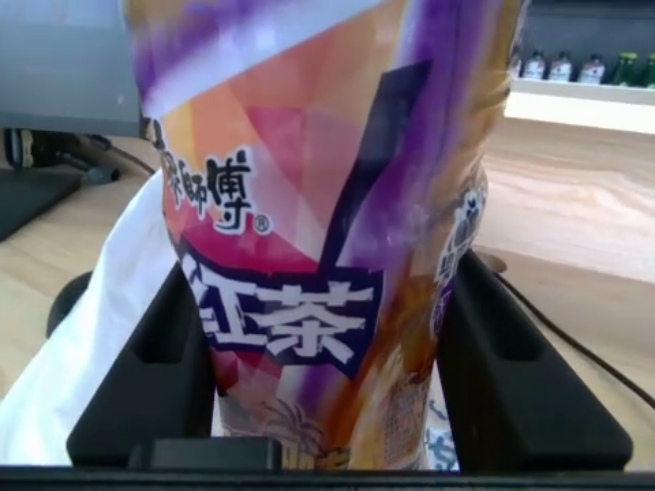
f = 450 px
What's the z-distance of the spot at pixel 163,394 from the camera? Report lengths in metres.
0.072 metres
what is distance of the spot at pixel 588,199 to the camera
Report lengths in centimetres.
46.0 centimetres
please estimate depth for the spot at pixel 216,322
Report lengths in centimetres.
7.8 centimetres
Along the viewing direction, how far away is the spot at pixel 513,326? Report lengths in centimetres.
8.9 centimetres
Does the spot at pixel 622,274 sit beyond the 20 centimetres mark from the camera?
yes
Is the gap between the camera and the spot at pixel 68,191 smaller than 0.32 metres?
no
